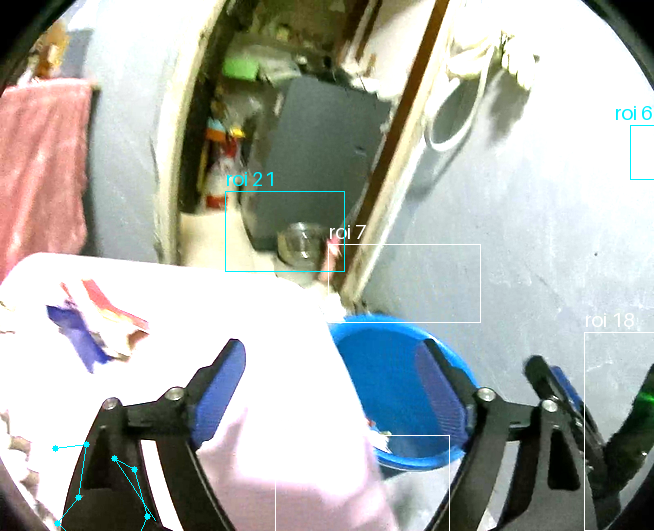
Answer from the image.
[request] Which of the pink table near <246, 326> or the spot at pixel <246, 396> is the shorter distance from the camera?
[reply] The spot at pixel <246, 396>.
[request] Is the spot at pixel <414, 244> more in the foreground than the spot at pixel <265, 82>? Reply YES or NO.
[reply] YES.
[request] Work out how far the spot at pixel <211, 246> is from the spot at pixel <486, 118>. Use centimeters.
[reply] 127.7 centimetres.
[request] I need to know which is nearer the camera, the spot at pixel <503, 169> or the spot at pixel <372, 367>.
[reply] The spot at pixel <372, 367>.
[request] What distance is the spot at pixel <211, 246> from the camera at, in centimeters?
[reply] 114.5 centimetres.
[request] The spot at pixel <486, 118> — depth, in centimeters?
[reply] 55.0 centimetres.
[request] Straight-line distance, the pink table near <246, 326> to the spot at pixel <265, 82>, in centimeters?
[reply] 176.3 centimetres.
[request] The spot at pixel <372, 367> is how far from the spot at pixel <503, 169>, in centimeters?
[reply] 63.4 centimetres.
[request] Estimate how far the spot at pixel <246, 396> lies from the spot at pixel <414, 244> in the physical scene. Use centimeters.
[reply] 83.5 centimetres.
